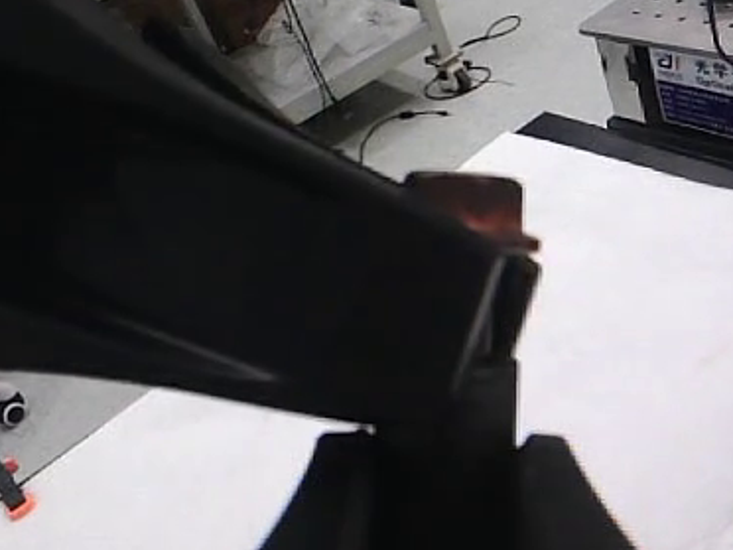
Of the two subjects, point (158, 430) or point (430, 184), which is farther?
point (158, 430)

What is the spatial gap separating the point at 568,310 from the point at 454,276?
52.2cm

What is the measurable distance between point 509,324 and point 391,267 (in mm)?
19

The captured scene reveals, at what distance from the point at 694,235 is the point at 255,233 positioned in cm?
55.7

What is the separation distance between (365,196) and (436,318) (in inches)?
0.58

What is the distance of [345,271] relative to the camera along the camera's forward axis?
0.329 feet

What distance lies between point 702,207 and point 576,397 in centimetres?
17.9

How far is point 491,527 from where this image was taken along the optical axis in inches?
4.27

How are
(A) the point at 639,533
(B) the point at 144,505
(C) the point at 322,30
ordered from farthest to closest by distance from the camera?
(C) the point at 322,30, (B) the point at 144,505, (A) the point at 639,533

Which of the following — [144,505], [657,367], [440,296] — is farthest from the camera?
[144,505]

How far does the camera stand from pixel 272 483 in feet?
1.931

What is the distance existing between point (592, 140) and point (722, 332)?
0.288 meters

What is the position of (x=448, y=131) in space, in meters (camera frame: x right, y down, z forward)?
(0.219, -0.387, 2.576)

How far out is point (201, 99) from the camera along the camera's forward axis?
10.6 cm

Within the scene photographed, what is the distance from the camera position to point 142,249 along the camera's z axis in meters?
0.109

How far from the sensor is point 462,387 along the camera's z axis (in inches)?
4.19

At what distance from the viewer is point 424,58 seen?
2970mm

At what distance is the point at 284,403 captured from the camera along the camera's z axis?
4.13 inches

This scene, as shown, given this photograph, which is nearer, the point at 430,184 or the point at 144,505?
the point at 430,184

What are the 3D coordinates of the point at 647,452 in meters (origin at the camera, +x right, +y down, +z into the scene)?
(0.145, 0.092, 0.497)

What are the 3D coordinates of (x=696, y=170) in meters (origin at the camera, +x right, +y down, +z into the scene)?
(0.251, -0.079, 0.719)

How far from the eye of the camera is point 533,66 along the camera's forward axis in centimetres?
269.8

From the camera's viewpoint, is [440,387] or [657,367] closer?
[440,387]
